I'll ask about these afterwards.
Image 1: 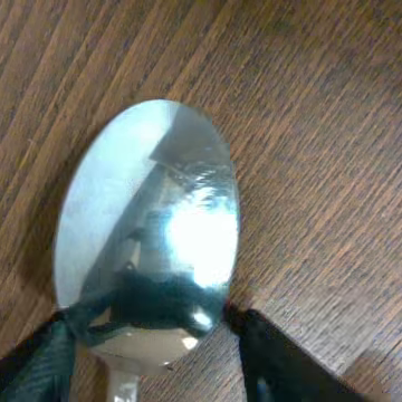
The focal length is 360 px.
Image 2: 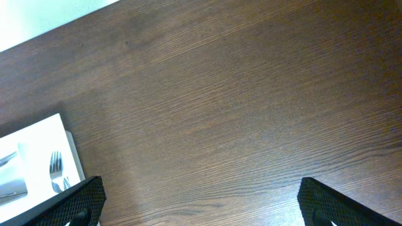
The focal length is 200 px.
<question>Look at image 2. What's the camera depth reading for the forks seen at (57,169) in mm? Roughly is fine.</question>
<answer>That's 359 millimeters.</answer>
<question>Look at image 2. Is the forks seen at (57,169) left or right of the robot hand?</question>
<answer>My answer: left.</answer>
